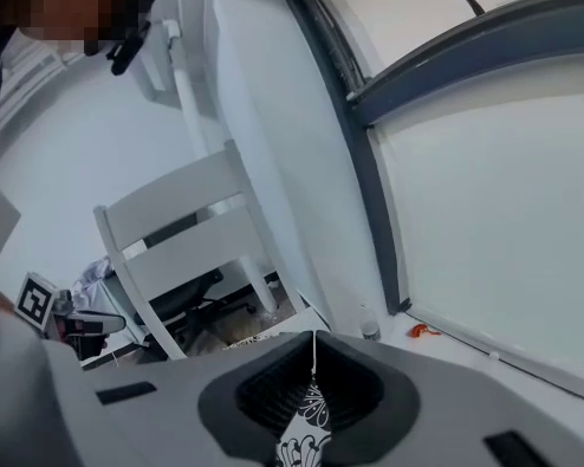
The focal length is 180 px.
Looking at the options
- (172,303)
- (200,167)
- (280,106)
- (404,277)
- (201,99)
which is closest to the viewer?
(200,167)

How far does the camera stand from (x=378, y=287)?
24.55 inches

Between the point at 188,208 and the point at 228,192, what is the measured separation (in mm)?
92

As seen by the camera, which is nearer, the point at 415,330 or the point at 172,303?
the point at 415,330

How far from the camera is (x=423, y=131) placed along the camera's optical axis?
348mm

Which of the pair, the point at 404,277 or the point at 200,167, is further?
the point at 404,277

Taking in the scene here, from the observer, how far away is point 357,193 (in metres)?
0.557

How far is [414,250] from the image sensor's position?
1.757ft

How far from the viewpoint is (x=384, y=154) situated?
49.7 centimetres

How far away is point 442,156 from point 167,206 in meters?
0.645

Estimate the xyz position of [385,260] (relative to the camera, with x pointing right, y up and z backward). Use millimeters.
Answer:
(343, -99, -592)

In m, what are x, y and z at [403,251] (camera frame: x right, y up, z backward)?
(0.416, -0.065, -0.586)

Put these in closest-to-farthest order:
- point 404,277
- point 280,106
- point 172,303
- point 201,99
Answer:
point 280,106 < point 404,277 < point 172,303 < point 201,99

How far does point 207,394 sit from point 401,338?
0.751 metres

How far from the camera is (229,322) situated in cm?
127.3

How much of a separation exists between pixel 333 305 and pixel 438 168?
0.531 meters

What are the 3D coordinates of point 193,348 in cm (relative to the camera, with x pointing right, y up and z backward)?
(-74.5, -81.9, -110.5)

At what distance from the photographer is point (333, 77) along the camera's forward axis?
45.1 cm

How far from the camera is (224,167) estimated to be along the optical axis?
366mm

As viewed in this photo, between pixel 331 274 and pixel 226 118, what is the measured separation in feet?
3.659

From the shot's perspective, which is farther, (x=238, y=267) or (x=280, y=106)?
(x=238, y=267)

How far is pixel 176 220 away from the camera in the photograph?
35.8 centimetres

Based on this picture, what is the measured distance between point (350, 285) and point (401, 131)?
0.518 meters
